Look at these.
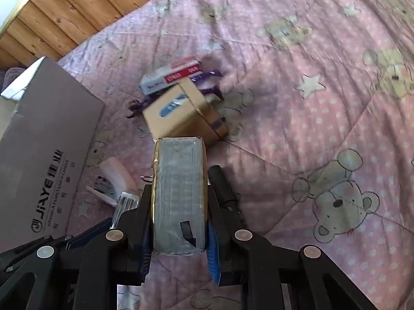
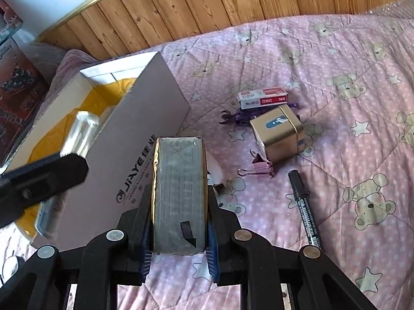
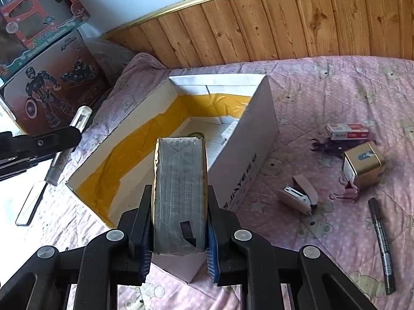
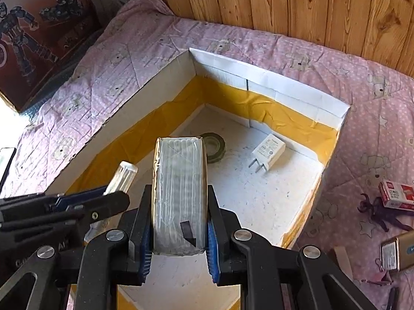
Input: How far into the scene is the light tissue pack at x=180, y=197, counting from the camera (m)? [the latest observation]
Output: 0.094
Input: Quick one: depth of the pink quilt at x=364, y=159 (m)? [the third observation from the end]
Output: 0.200
